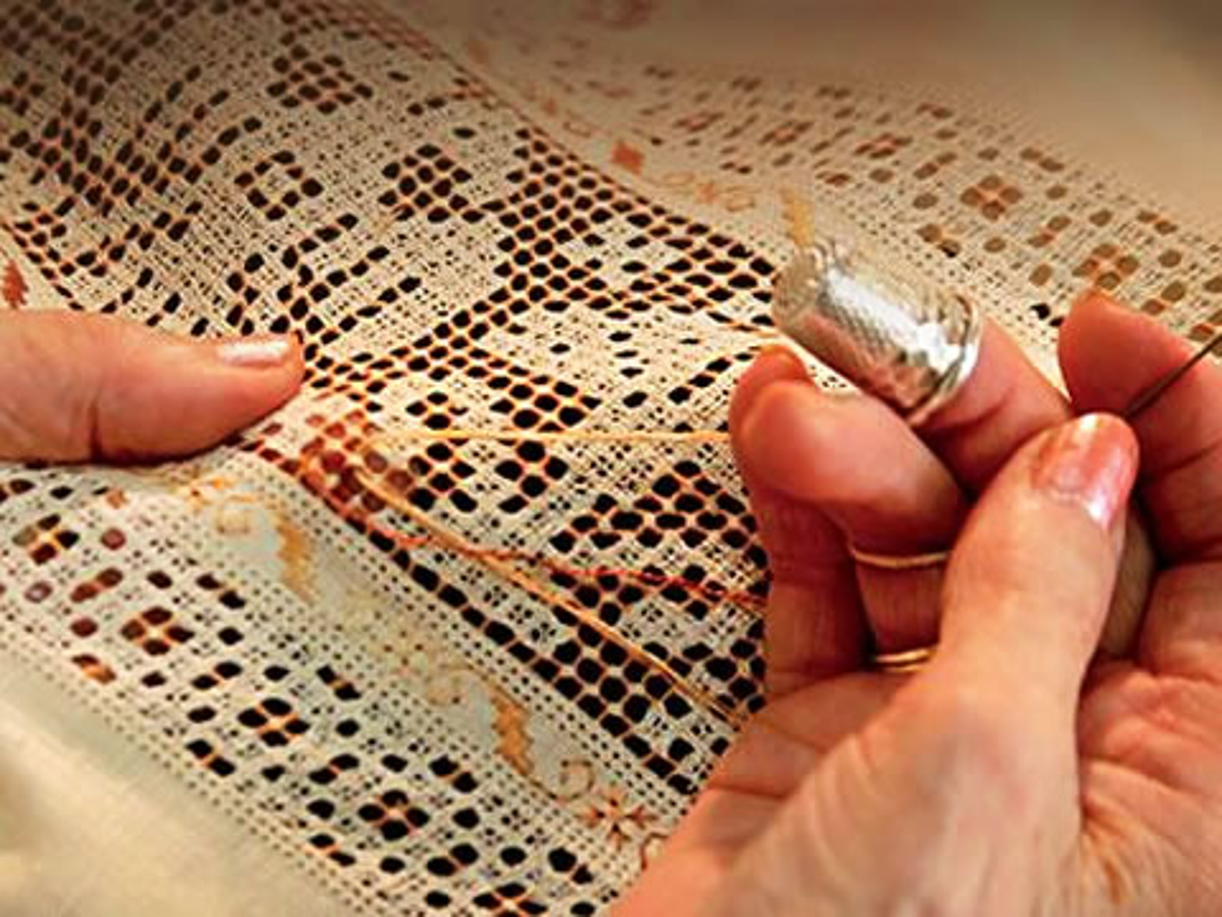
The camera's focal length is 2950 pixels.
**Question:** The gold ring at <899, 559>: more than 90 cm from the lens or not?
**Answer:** no

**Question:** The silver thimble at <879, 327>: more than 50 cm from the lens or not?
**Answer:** no

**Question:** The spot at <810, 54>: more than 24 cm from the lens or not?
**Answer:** yes

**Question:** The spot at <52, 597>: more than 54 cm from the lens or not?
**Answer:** no

